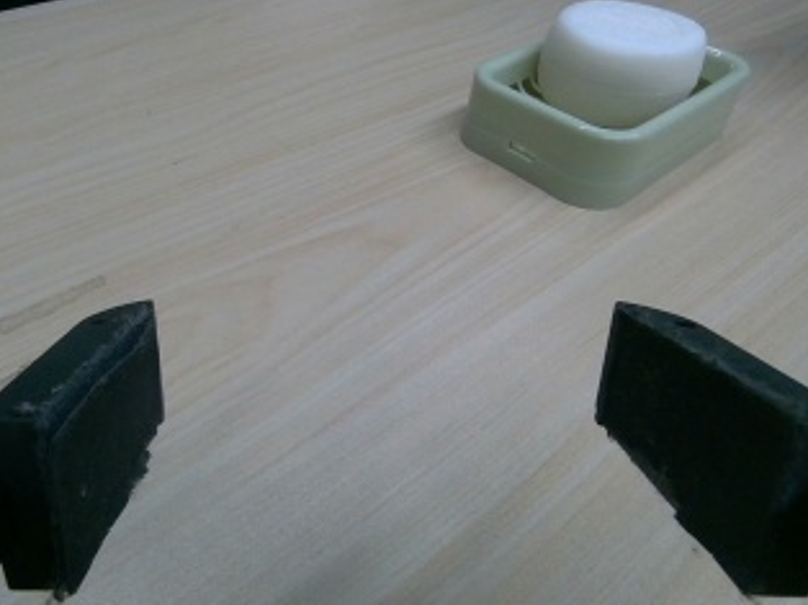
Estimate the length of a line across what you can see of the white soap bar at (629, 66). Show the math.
True size ≈ 6.5 cm
Edge pixels: (545, 45), (695, 83)
Size in the image = √((695 - 545)² + (83 - 45)²) = 155 px
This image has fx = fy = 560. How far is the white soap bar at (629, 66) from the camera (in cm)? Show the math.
Distance from the camera = focal length × true size / size in the image = 560 × 6.5 / 155 = 23.5 cm
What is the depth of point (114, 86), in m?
0.314
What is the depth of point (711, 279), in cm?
21.5
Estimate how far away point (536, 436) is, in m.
0.169
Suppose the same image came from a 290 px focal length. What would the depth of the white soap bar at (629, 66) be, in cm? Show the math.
Distance from the camera = focal length × true size / size in the image = 290 × 6.5 / 155 = 12.2 cm
